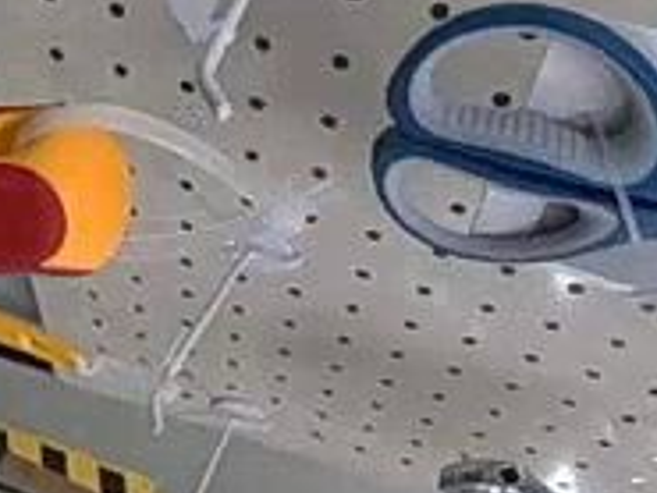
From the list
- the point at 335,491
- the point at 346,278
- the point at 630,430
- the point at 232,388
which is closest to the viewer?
the point at 346,278

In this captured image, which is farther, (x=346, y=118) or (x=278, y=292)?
(x=278, y=292)

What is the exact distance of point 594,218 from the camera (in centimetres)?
19.0

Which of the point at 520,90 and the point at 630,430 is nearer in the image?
the point at 520,90

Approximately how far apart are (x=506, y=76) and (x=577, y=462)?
267 millimetres

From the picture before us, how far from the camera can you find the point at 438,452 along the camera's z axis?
481 mm

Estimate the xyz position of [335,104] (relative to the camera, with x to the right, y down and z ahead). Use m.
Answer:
(0.002, -0.054, 0.292)

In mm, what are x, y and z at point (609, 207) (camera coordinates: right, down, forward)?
(61, -9, 181)

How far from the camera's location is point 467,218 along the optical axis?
0.32 m

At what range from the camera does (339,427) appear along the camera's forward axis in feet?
1.59

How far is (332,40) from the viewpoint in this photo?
0.27 metres

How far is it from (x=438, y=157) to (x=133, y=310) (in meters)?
0.30

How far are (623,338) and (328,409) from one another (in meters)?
0.18

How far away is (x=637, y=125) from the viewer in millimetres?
171

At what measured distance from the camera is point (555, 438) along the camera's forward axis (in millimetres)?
436

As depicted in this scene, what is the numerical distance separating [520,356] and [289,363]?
12.7cm

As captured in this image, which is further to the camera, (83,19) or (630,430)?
(630,430)

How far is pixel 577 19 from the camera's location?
15.6 centimetres

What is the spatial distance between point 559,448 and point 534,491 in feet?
0.50

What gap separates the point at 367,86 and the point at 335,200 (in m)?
0.06

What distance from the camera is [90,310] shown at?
0.45m

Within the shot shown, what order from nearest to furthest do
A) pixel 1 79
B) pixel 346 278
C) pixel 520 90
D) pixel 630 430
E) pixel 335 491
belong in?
pixel 520 90 → pixel 1 79 → pixel 346 278 → pixel 630 430 → pixel 335 491

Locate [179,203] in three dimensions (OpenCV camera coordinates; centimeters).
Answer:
(-7.1, -2.0, 35.7)
